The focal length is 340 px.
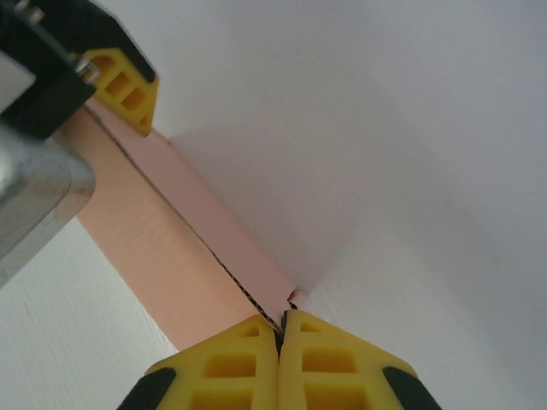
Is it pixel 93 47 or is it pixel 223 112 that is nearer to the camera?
pixel 93 47

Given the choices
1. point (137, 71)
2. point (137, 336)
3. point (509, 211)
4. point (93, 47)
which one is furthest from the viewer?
point (137, 336)

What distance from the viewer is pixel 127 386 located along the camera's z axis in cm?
22.6

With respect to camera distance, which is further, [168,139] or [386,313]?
[168,139]

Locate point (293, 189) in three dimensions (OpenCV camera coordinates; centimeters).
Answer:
(1.2, -1.0, 22.3)

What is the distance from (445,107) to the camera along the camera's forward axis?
212 mm

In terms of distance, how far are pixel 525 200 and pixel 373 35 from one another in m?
0.14

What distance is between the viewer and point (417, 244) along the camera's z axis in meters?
0.21

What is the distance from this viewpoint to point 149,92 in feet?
0.53

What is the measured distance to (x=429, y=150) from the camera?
21.1cm

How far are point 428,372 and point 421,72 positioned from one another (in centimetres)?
18.8

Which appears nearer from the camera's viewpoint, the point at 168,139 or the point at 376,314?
the point at 376,314

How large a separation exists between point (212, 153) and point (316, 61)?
97 mm

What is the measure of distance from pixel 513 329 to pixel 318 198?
0.447ft

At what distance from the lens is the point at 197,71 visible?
24.7 centimetres

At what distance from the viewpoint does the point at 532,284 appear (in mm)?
192

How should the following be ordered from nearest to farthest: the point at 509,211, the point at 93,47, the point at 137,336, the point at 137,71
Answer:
the point at 93,47
the point at 137,71
the point at 509,211
the point at 137,336

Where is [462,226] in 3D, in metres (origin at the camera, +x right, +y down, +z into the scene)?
(0.114, 0.014, 0.202)

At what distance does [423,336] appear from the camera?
0.652 feet

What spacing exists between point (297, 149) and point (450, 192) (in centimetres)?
10.0

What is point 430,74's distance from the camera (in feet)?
0.71

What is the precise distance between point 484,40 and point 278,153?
151mm

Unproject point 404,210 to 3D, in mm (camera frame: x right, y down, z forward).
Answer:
(81, 4, 209)
